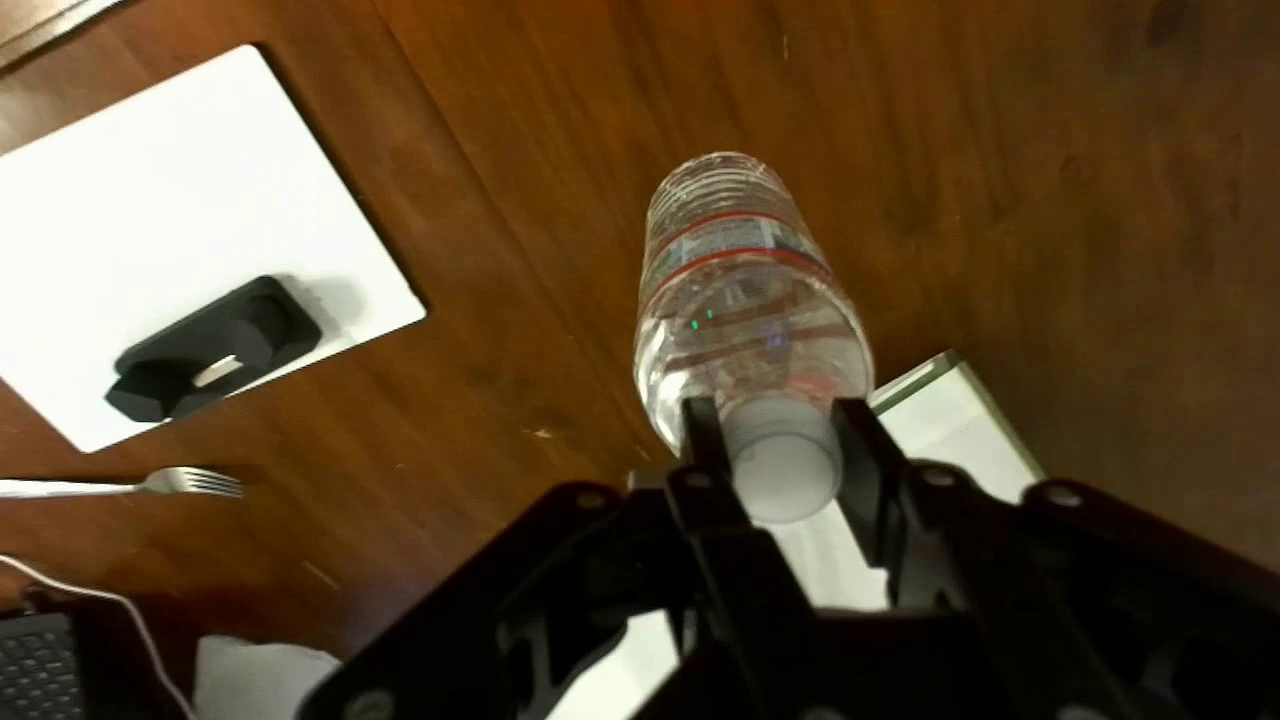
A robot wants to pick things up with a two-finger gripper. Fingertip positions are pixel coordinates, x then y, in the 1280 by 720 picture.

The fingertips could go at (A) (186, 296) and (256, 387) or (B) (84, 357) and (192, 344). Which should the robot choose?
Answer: A

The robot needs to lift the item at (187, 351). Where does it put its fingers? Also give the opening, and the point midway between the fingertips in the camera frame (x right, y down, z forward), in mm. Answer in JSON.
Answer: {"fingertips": [[180, 298], [262, 385]], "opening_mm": 83, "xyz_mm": [-306, -15, 535]}

